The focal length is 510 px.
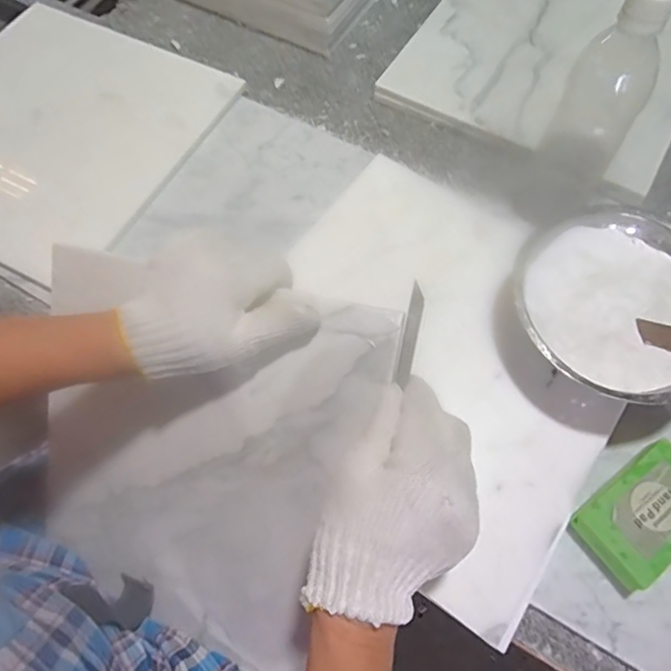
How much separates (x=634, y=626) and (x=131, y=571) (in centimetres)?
39.4

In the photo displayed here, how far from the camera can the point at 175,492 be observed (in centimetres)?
41.6

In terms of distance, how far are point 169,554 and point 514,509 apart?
0.281m

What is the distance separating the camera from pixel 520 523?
14.44 inches

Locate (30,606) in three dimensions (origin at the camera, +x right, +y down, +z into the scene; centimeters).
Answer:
(-16.3, 14.5, 27.6)

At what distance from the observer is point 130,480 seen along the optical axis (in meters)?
0.428

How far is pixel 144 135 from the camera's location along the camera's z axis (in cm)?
54.7

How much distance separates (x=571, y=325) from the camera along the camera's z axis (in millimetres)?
393

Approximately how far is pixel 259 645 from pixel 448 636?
0.776 m

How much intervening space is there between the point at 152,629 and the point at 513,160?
1.817 ft

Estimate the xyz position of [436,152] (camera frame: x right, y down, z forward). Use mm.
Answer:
(109, -196, 547)

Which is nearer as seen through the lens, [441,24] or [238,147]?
[238,147]

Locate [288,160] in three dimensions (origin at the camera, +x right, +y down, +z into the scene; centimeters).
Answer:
(-4.9, -18.2, 53.5)

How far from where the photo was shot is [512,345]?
41.5cm

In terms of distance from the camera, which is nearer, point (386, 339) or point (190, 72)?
point (386, 339)

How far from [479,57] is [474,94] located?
2.44 inches

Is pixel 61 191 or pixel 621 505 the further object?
pixel 61 191

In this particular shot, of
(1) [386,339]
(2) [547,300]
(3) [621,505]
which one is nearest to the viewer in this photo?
(1) [386,339]

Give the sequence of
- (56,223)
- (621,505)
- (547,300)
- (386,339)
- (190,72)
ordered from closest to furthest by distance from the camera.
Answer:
(386,339) < (621,505) < (547,300) < (56,223) < (190,72)

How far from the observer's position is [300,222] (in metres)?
0.499

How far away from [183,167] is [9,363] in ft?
0.968

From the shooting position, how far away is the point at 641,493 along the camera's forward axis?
35.9 cm

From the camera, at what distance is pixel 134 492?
427 mm
